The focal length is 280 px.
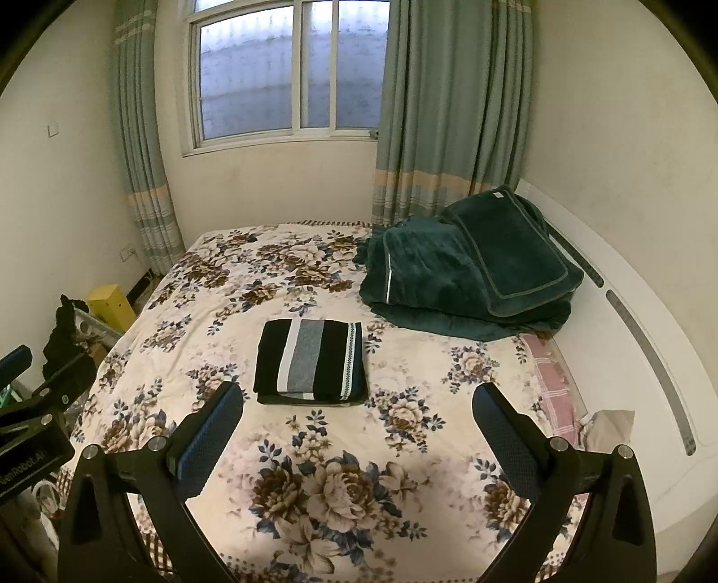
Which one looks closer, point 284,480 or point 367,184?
point 284,480

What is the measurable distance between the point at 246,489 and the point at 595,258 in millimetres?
1358

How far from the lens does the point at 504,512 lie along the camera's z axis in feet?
1.546

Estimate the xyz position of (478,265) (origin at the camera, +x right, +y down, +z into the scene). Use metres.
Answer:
(0.426, -0.139, 0.928)

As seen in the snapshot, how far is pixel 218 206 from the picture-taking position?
1.648m

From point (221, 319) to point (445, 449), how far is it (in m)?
0.859

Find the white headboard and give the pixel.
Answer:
(637, 341)

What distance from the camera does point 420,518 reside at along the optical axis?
0.494m

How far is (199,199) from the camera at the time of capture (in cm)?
160.9

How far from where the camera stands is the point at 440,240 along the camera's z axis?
101.2cm

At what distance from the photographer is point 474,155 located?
132.3cm

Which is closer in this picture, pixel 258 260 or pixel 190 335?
pixel 190 335

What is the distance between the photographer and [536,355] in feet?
2.867

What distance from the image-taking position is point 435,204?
1.579 meters

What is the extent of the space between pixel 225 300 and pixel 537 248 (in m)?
1.222

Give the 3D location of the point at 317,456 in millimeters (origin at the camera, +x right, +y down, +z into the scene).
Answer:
(-105, 382, 615)

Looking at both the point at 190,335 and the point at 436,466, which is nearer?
the point at 436,466

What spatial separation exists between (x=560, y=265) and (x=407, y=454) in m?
0.821
